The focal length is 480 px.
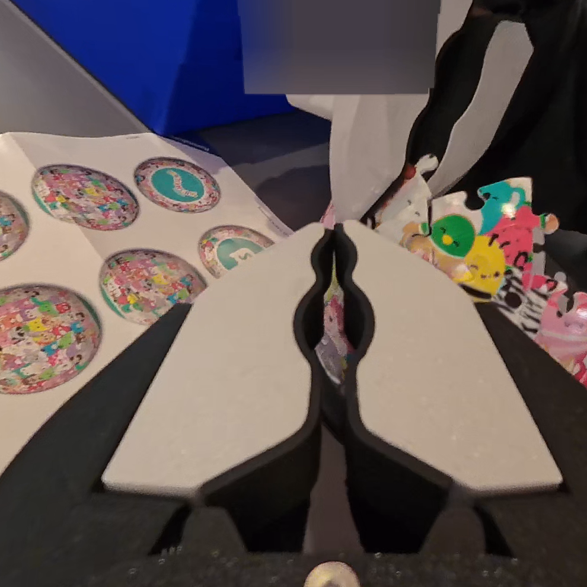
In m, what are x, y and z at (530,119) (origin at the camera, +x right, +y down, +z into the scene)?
(0.176, -0.129, 0.326)

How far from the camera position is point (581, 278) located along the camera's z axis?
37.6 cm

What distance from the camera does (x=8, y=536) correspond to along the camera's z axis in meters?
0.064

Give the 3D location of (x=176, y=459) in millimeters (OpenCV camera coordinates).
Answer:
(-15, 22, 70)

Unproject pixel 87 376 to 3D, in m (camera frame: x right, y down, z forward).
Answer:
(-0.071, 0.028, 0.180)

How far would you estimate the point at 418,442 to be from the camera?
0.225 ft

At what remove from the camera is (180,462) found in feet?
0.228

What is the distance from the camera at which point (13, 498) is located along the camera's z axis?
0.068m

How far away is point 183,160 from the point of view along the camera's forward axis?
11.03 inches

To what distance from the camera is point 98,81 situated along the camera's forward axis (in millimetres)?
300

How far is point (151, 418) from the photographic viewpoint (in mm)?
76

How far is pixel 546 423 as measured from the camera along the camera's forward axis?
0.226 feet
